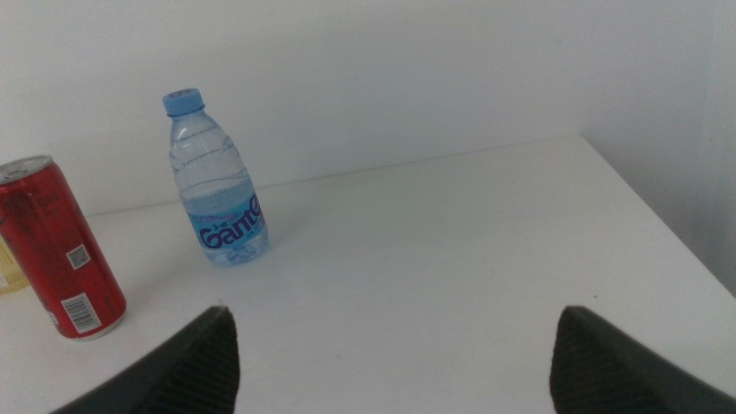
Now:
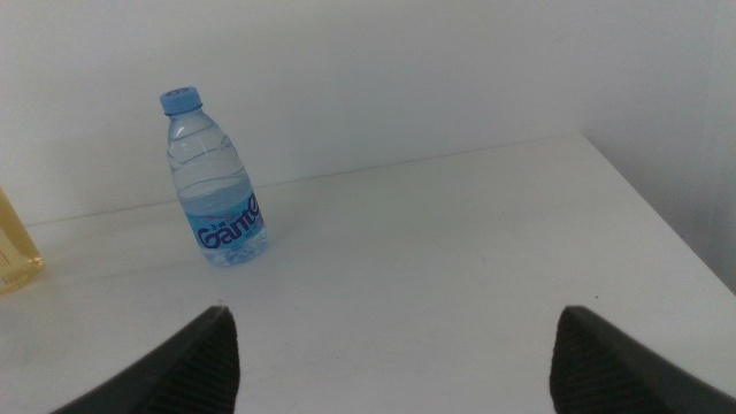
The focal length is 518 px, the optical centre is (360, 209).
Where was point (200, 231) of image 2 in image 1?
[202, 231]
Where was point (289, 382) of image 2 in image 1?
[290, 381]
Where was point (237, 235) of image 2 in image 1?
[239, 235]
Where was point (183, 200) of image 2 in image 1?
[185, 200]
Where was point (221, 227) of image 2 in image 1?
[223, 227]
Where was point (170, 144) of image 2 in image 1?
[173, 145]
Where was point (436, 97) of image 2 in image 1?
[436, 98]
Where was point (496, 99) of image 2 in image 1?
[496, 100]
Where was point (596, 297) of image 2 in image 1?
[595, 297]
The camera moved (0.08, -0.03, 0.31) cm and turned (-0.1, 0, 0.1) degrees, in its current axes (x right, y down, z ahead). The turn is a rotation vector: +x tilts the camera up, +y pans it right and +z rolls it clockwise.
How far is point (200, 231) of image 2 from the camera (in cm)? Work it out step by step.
Match in image 1: (202, 231)
Lens distortion: small
Without the rotation = (202, 231) rotated by (0.1, 0, -0.1) degrees = (202, 230)
Shift in x = 202 - 200 = 2 px, too small to triangulate
Depth by eye ~ 48.5 cm
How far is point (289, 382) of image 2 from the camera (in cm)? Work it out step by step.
Match in image 1: (290, 381)
Lens distortion: small
Without the rotation = (290, 381) rotated by (0.1, 0, -0.1) degrees = (290, 380)
Shift in y = 380 - 382 = -2 px, too small to triangulate
Depth by eye ~ 35.2 cm
